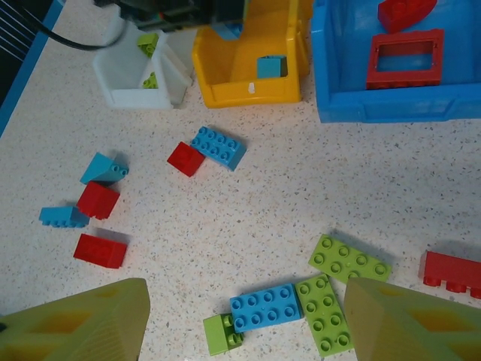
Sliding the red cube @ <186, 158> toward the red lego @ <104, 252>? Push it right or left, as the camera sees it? left
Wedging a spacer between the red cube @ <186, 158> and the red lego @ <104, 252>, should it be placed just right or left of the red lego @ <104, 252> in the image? right
